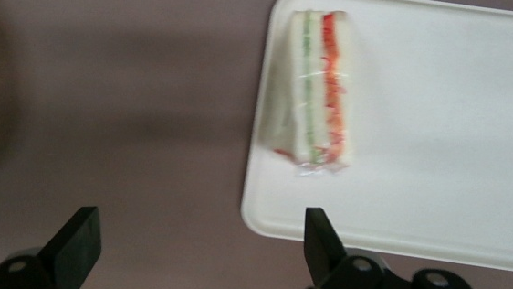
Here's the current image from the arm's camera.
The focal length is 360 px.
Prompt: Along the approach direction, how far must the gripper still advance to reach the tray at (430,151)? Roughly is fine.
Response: 19 centimetres

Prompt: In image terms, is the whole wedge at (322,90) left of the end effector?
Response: no

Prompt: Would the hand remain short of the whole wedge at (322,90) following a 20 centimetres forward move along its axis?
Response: no

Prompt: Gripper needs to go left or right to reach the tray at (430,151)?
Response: right

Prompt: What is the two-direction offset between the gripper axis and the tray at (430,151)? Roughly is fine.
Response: 22 centimetres to the right, 3 centimetres down

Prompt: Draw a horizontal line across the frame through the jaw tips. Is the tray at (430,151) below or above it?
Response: above

